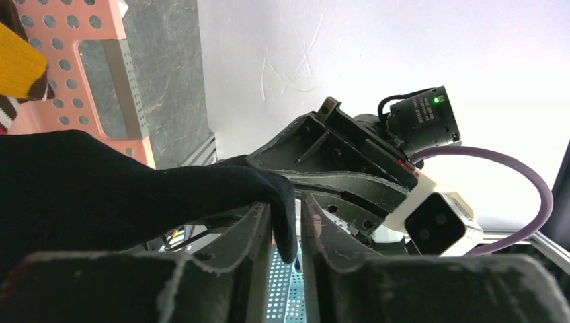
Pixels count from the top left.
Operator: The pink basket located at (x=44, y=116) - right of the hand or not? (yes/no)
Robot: no
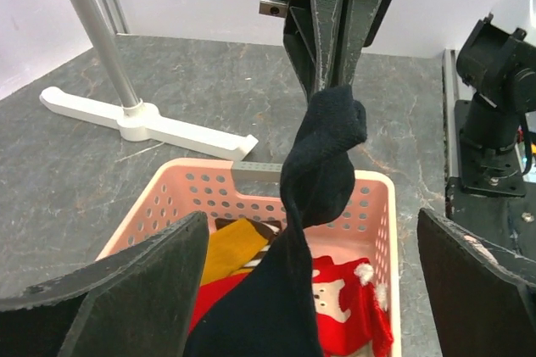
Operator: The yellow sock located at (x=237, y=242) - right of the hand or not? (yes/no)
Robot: no
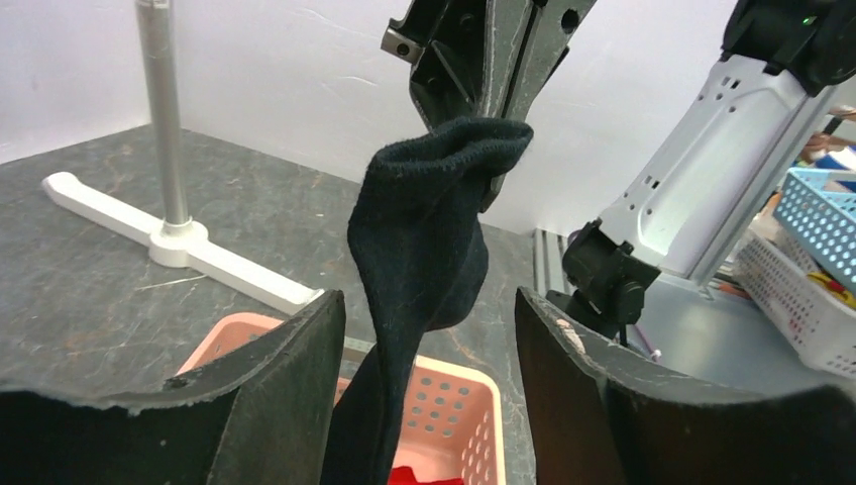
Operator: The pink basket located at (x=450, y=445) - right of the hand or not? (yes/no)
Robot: yes
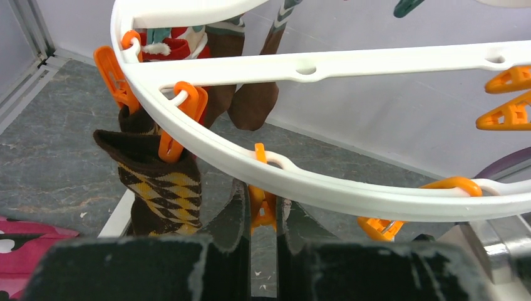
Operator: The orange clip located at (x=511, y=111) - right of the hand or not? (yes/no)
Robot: yes
